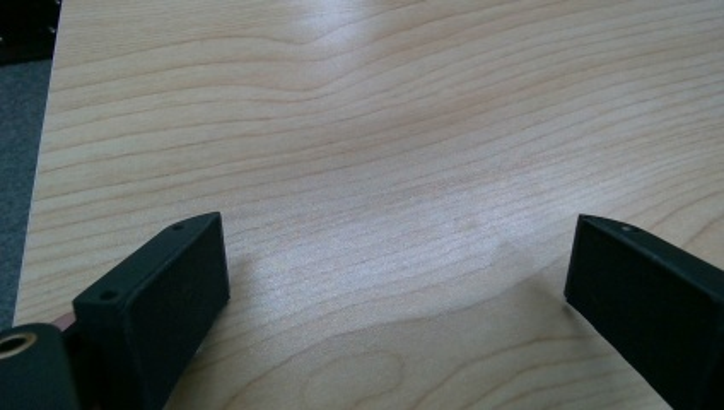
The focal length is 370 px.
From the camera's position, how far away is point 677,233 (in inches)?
4.26

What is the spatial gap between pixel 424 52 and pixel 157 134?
0.100 metres

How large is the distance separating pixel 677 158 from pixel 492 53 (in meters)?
0.072

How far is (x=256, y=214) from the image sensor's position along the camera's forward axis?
109 millimetres

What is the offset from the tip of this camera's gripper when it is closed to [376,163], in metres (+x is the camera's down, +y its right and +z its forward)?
(-0.021, -0.005, 0.005)

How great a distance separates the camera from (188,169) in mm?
116

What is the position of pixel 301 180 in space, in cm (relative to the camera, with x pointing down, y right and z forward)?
(-0.8, -1.9, 11.5)

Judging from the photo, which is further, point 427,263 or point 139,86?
point 139,86

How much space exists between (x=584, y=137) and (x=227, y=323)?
12.5 centimetres

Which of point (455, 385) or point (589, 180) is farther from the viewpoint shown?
point (589, 180)

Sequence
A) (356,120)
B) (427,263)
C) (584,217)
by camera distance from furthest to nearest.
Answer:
1. (356,120)
2. (427,263)
3. (584,217)

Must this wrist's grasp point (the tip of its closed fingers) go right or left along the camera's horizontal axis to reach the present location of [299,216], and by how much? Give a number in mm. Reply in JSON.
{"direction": "left", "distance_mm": 28}

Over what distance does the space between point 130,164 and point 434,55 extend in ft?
0.371

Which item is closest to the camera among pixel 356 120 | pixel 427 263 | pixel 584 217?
pixel 584 217

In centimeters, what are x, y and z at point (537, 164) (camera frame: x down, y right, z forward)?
(-1.3, 5.6, 11.9)

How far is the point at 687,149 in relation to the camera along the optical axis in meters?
0.123

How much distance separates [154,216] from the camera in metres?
0.108

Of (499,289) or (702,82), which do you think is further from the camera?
(702,82)

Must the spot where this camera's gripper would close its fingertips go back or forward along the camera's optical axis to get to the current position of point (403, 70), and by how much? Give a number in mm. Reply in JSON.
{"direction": "forward", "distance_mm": 24}

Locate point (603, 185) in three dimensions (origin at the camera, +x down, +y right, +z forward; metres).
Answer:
(-0.006, 0.076, 0.116)

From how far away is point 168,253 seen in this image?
0.067 metres

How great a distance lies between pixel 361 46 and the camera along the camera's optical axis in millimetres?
143

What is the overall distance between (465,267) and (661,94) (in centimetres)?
10.4

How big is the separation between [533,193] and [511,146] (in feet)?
0.061

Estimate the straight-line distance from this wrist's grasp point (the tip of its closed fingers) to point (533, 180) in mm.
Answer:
47

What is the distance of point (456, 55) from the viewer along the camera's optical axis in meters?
0.142

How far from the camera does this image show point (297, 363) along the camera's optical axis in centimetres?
9.0
